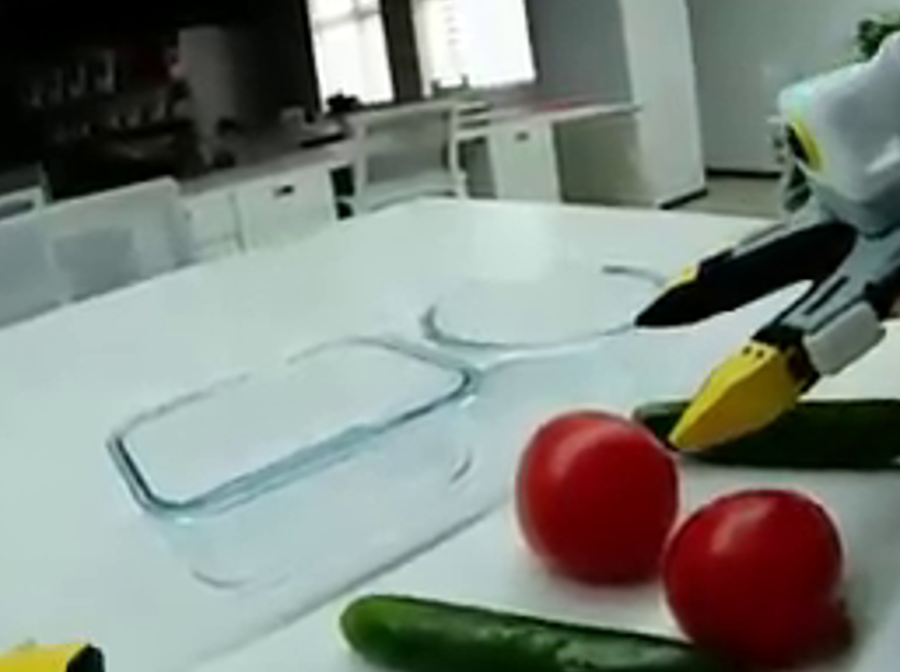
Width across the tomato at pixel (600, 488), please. About 6.7 cm across.
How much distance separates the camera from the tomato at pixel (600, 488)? The depth is 28.9 cm.
